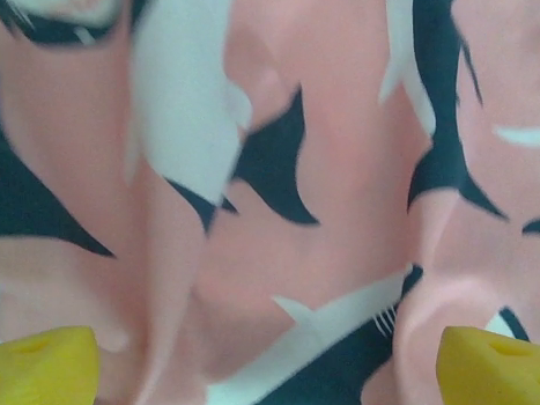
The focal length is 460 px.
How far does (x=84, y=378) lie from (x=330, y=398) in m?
0.109

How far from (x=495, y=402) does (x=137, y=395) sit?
0.119 meters

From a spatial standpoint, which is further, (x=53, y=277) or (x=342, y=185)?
(x=342, y=185)

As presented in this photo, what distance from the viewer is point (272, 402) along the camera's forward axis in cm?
16.7

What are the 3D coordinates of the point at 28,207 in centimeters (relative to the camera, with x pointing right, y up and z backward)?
(-8.5, -0.2, -15.7)

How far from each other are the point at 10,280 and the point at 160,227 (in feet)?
0.175

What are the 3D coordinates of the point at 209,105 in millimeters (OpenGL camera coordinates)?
(-23, 37, -172)

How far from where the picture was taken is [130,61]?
167 millimetres

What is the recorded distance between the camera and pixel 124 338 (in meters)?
0.162

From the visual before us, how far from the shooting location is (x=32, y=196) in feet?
0.516

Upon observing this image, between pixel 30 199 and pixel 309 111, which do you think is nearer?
pixel 30 199

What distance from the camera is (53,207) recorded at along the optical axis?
15.9cm

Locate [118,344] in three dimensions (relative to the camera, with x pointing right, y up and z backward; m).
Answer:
(-0.054, -0.050, -0.161)

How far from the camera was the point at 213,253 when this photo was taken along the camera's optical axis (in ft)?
0.576

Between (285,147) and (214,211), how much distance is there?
0.039 meters

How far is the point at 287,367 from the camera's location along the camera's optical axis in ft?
0.560

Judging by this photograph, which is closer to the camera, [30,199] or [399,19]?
[30,199]

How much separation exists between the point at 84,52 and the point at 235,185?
75 millimetres

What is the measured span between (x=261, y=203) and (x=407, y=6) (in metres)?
0.109

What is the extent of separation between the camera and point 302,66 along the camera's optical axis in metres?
0.188

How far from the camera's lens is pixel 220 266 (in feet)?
0.578
